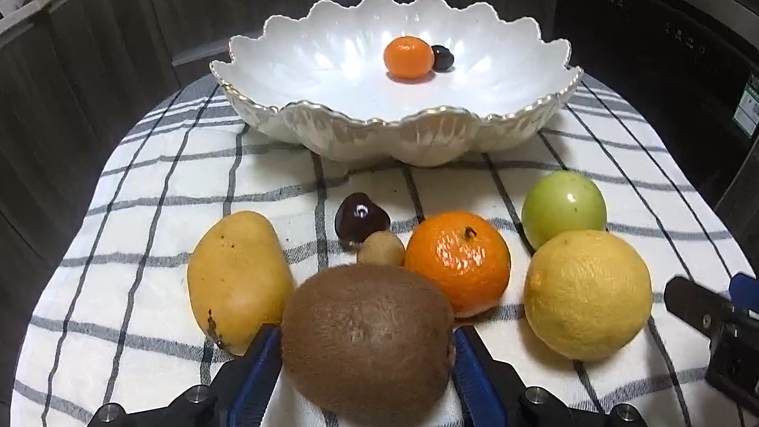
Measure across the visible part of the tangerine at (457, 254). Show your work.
Actual size ~ 4.6 cm
Endpoints: (423, 221), (500, 297)
Apparent size = sqrt((500 - 423)**2 + (297 - 221)**2) = 108 px
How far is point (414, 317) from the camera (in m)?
0.098
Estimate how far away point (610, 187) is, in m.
0.193
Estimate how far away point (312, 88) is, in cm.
27.8
